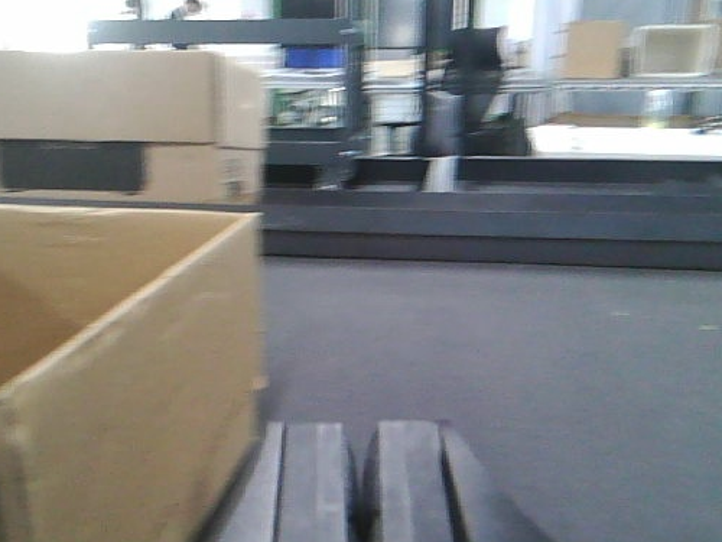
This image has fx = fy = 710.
the surface at x=217, y=395 depth value: 49 centimeters
the surface at x=70, y=100 distance from lens: 109 centimeters
range to the surface at x=524, y=182: 182 centimeters
the surface at x=565, y=377 camera depth: 71 centimeters
the surface at x=579, y=247 vs the surface at x=422, y=458 nearer camera: The surface at x=422, y=458
